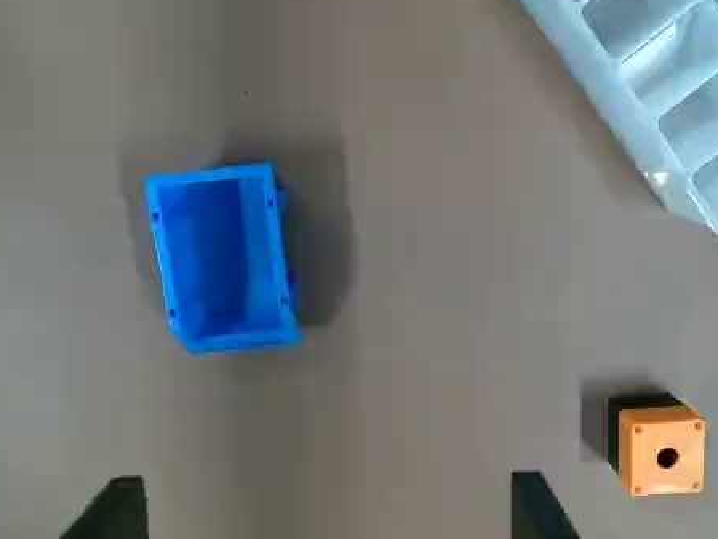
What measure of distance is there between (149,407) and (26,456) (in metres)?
0.15

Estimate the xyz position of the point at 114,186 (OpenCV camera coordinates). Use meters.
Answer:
(-0.244, -0.083, 0.620)

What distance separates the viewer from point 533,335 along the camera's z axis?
639 mm

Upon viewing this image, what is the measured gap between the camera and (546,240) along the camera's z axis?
61.9 cm

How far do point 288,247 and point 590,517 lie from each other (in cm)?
44.3

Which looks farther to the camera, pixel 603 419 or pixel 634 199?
pixel 603 419

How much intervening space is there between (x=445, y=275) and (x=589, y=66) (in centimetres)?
23.6

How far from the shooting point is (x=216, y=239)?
24.54 inches

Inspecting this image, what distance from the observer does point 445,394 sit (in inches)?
25.75

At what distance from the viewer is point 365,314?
2.098ft

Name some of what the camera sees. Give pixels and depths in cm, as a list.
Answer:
- blue storage box (224, 259): 62.8 cm

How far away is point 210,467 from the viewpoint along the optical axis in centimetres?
67.7

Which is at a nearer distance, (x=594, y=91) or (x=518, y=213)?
(x=594, y=91)

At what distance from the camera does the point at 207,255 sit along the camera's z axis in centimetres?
62.7

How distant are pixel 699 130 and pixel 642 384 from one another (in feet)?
0.87

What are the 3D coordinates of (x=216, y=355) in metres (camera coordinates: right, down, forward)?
(-0.149, 0.090, 0.652)

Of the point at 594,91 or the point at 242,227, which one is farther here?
the point at 242,227

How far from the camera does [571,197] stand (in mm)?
610
